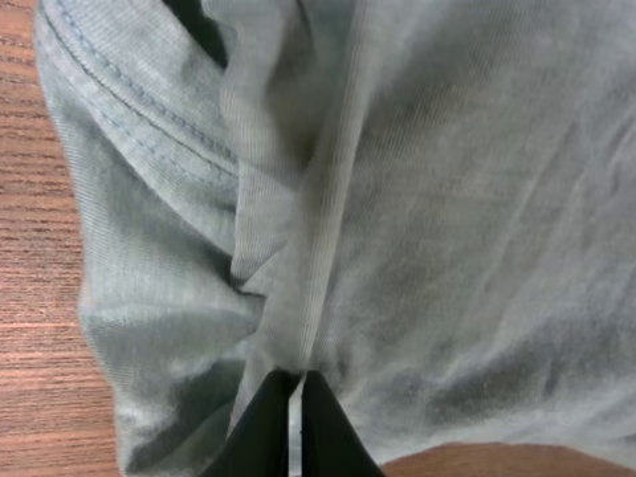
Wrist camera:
Report the depth value at point x=414, y=45. ~8.1 cm
Would you say point x=600, y=294 lies more than 24 cm from where the camera is? Answer yes or no. no
Distance from point x=600, y=294 to point x=47, y=263? ~13.7 cm
Depth comparison between point x=47, y=263 and point x=411, y=383: which is farther? point x=411, y=383
Tell me how far into the scene point x=107, y=440 sits, measured from the camera. ~11.5 cm
